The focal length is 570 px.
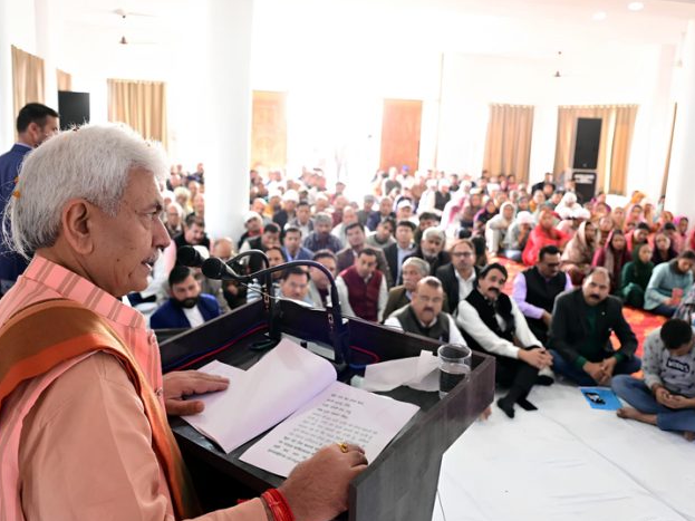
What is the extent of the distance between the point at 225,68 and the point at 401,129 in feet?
25.9

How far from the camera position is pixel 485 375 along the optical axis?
1.11 metres

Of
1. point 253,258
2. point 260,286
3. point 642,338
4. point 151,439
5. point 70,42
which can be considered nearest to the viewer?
point 151,439

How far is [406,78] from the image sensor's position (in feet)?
41.0

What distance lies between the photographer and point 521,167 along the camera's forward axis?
13251mm

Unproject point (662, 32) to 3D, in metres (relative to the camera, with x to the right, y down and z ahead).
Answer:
(4.85, -3.51, 8.89)

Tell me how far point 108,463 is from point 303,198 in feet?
24.2

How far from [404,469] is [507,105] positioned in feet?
42.7

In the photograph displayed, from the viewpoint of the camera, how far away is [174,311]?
3422 millimetres

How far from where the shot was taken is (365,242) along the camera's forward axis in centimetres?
544

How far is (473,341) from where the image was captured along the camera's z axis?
3837 millimetres

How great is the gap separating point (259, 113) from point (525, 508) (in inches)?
429

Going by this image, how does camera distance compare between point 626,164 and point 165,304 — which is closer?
point 165,304

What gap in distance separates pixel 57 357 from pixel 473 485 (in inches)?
94.0

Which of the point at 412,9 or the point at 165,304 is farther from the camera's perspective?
the point at 412,9

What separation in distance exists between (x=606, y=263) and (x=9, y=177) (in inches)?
218

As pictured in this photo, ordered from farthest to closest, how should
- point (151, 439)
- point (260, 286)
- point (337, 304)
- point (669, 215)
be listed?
point (669, 215), point (260, 286), point (337, 304), point (151, 439)

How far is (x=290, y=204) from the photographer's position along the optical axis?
7.06 m

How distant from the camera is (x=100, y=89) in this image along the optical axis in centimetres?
1056

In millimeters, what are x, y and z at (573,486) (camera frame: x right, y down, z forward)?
(1073, 1074, 2728)

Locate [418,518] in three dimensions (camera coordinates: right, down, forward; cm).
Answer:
(14, 50, 112)

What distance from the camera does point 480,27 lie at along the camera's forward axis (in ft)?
31.0

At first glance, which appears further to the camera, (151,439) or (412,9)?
(412,9)
